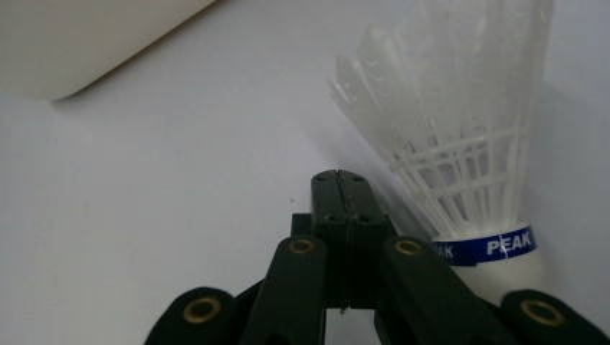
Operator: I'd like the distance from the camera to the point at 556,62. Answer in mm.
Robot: Approx. 120 mm.
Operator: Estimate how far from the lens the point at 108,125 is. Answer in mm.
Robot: Approx. 167 mm.
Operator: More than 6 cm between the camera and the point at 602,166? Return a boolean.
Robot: True
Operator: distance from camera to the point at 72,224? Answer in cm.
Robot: Approx. 14.8 cm.
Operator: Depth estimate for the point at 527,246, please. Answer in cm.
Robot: Approx. 7.4 cm.
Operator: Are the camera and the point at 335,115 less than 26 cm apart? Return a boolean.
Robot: True
